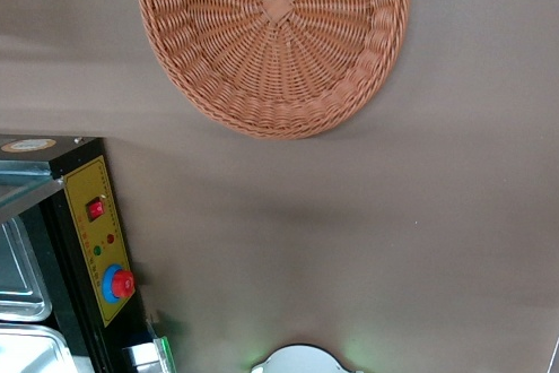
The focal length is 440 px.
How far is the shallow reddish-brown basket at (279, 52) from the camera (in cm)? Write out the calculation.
Actual size ≈ 27.5 cm
Edge pixels: (156, 53), (396, 53)
Size in the image = 396 − 156 = 240 px
Distance from the camera = focal length × actual size ÷ size in the image = 440 × 27.5 ÷ 240 = 50.4 cm
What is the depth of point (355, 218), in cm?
64.3
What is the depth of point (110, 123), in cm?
60.3
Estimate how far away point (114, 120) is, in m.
0.599
